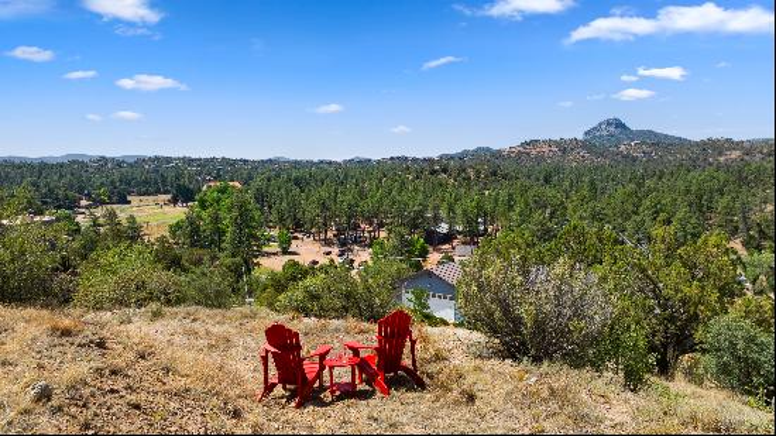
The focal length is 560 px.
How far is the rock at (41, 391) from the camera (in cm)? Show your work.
Opposite edges: (29, 392), (53, 392)
Real size ≈ 33.1 cm
Size in the image = 53 - 29 = 24 px
Distance = focal length * real size / size in the image = 560 * 33.1 / 24 = 772.3 cm
